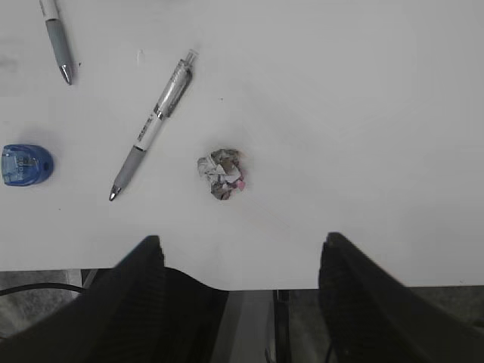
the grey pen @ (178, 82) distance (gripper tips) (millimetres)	221
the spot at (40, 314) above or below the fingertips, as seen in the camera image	below
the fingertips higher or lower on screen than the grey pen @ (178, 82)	lower
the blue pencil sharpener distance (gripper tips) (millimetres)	277
